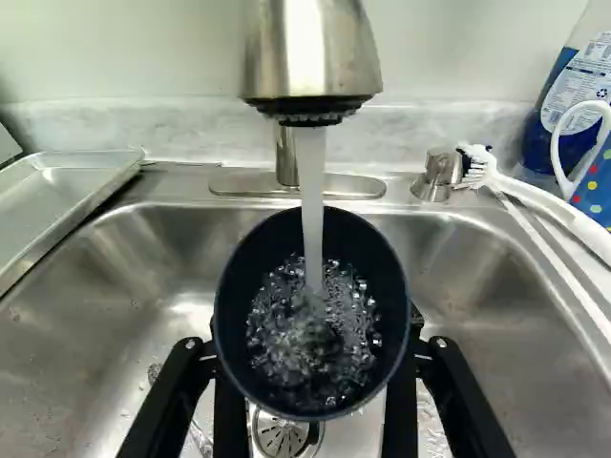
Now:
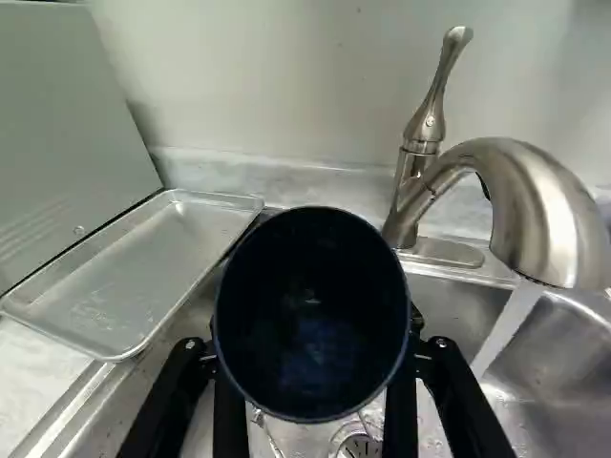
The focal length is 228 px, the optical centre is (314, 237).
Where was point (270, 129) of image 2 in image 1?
[133, 59]
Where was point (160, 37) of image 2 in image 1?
out of view
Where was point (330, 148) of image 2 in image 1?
[211, 78]
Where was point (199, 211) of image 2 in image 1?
[70, 175]
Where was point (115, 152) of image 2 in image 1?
out of view
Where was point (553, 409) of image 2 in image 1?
[463, 329]
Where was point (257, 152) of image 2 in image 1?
[126, 92]
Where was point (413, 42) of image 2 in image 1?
out of view
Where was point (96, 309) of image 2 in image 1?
out of view
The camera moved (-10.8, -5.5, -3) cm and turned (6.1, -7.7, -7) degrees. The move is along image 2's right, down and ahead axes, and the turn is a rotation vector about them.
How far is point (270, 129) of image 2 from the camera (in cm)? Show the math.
In image 1: (133, 59)
Lens distortion: too large to triangulate
Depth by eye ≈ 41.6 cm
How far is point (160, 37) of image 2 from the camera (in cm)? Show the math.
In image 1: out of view, so can't triangulate
Depth by eye ≈ 36.9 cm
